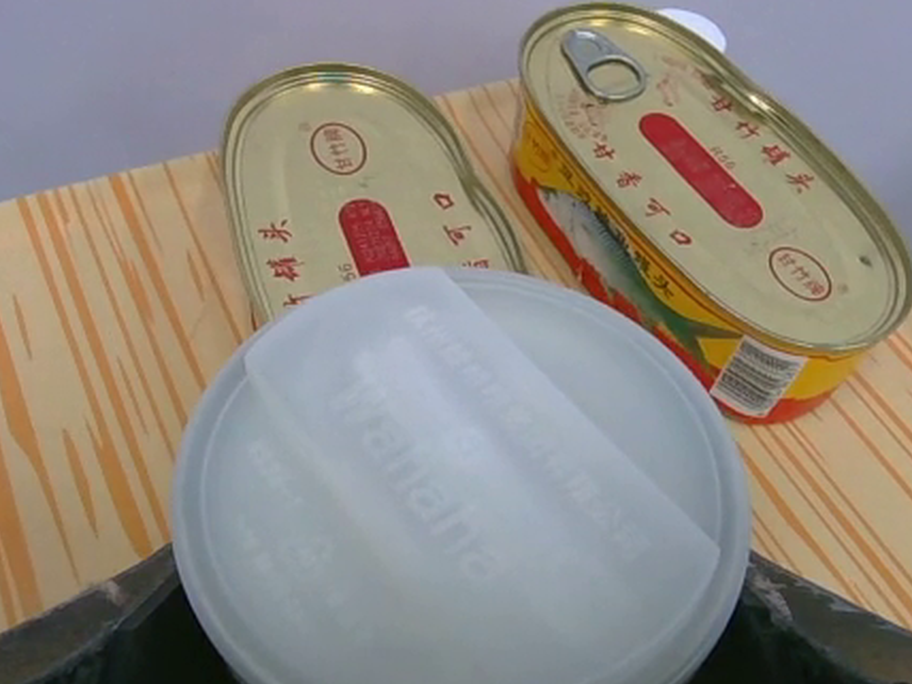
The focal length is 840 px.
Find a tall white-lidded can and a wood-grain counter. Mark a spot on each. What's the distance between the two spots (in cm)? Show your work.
Tall white-lidded can: pixel (459, 474), depth: about 9.1 cm
Wood-grain counter: pixel (30, 410), depth: about 22.1 cm
Offset in the image plane: about 11.6 cm
Depth offset = 22.1 - 9.1 = 13.0 cm
Straight-line distance = sqrt(offset in the image plane^2 + depth offset^2) = sqrt(11.6^2 + 13.0^2) = 17.4 cm
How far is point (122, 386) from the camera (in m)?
0.23
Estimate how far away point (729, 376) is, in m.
0.24
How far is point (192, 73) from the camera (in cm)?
43.0
